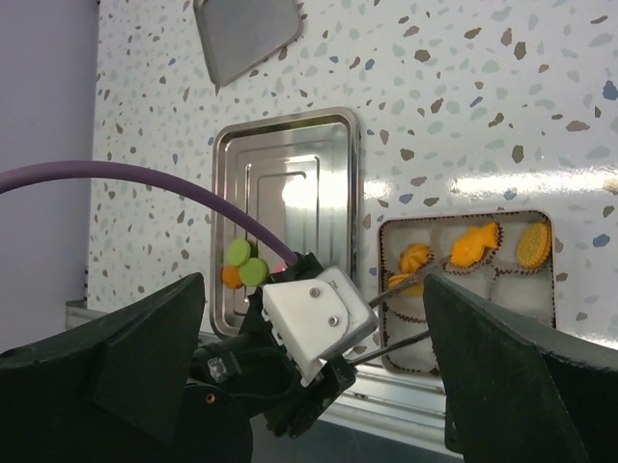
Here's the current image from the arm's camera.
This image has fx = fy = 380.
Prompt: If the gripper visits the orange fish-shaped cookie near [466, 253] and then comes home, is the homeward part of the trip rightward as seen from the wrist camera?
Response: no

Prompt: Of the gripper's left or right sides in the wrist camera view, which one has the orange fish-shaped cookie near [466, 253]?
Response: right

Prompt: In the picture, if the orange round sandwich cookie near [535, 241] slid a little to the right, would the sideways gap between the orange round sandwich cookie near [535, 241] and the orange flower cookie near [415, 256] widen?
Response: yes

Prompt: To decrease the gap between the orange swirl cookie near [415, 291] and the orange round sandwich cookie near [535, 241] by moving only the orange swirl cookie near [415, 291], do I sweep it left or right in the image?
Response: right

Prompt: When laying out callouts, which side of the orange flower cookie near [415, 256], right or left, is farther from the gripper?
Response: right

